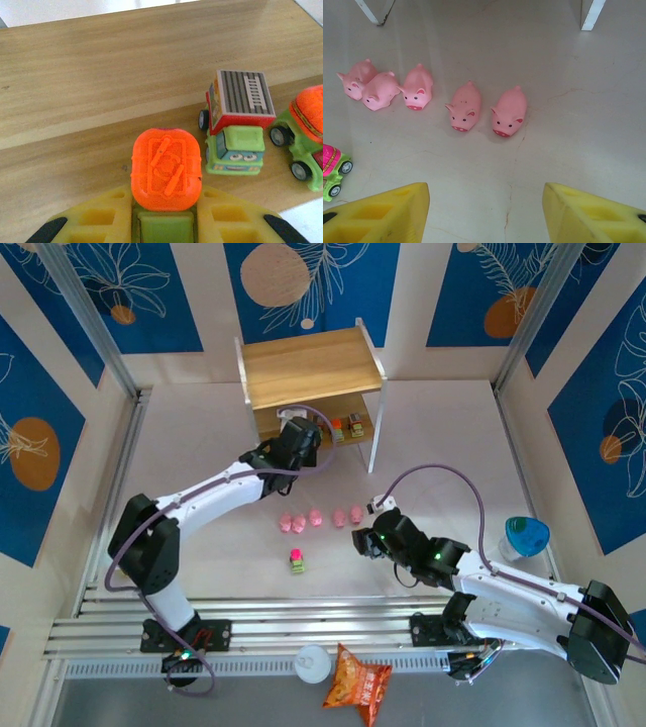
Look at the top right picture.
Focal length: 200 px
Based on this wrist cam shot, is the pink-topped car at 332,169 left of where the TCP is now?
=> Yes.
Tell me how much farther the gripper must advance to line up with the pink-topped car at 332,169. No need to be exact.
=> 3 in or so.
